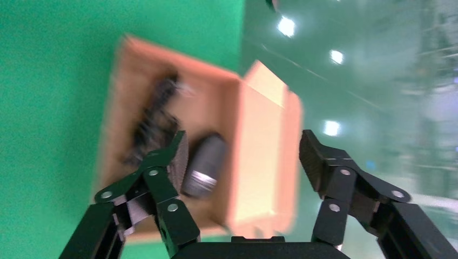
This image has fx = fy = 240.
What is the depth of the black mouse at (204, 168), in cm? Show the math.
Real size ≈ 10.0 cm
Opposite edges: (195, 197), (216, 133)
Size in the image = sqrt((216 - 195)^2 + (197 - 133)^2) = 67 px
Depth = focal length * real size / size in the image = 240 * 10.0 / 67 = 35.8 cm
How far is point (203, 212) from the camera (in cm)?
35.5
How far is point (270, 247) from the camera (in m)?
0.070
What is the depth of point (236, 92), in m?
0.377
